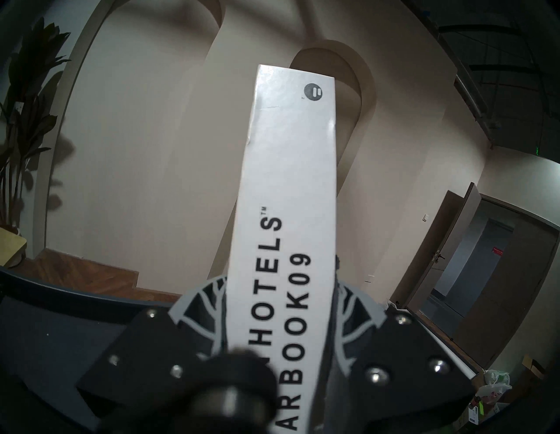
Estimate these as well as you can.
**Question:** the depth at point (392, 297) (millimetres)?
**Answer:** 3019 millimetres or so.

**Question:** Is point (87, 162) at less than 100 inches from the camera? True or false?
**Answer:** True.

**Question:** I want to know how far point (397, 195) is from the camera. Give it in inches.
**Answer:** About 79.5 inches.

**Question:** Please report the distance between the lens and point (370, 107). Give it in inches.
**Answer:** I'd say 65.3 inches.

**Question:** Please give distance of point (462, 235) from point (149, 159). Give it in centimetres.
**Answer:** Straight line: 389.4 centimetres.

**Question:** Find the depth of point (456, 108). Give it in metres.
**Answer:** 2.213 metres.

